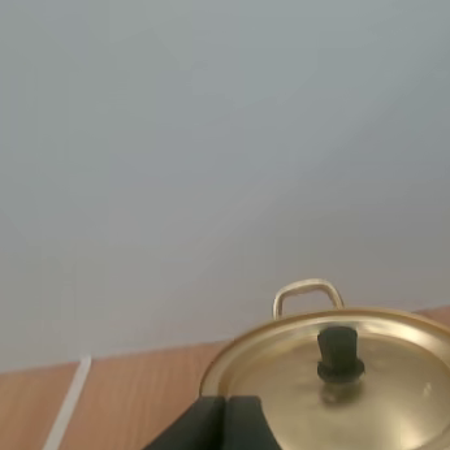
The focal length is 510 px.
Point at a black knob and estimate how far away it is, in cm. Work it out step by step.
Position in the image: (341, 367)
Edge pixels: (340, 327), (340, 383)
Apparent size = 383 - 327 = 56 px
Real size ≈ 3.2 cm
Depth = focal length * real size / apparent size = 510 * 3.2 / 56 = 29.1 cm
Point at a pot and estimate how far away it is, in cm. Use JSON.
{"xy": [377, 397], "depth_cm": 27.6}
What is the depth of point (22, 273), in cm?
46.2
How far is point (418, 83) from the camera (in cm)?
43.2
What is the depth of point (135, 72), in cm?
40.2
